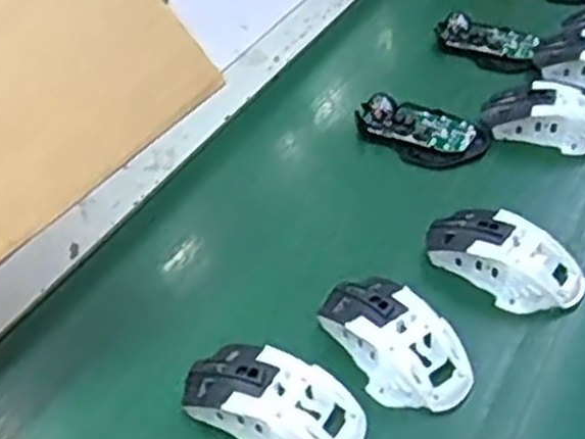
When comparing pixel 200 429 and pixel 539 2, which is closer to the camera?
pixel 200 429

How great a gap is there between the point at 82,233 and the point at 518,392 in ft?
1.155

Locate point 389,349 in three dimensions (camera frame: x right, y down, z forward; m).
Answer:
(0.061, 0.081, 0.508)

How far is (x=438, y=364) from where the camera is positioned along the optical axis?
1.685 ft

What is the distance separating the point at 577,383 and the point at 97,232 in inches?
14.76

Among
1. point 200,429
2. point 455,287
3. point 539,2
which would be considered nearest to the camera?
point 200,429

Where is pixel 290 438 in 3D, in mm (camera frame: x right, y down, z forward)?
(-1, 127, 477)

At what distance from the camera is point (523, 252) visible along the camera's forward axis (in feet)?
1.821

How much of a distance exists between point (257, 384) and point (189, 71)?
0.609 feet

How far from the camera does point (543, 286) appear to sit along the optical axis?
548mm

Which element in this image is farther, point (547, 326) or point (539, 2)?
point (539, 2)

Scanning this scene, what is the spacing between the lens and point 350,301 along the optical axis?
0.548m

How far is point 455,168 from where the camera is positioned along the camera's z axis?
2.193ft

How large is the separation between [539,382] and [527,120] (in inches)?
9.55

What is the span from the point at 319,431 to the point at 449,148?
0.300m

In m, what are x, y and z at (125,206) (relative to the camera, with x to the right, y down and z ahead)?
(-0.135, -0.010, 0.673)

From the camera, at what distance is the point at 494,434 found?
49.9 centimetres

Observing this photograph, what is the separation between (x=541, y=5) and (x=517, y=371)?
45.5 centimetres

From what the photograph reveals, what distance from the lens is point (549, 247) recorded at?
0.565 meters

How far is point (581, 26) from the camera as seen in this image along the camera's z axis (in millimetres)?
768

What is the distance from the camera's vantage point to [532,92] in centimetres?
68.5

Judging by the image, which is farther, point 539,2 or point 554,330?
point 539,2

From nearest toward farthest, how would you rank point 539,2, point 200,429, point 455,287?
point 200,429, point 455,287, point 539,2
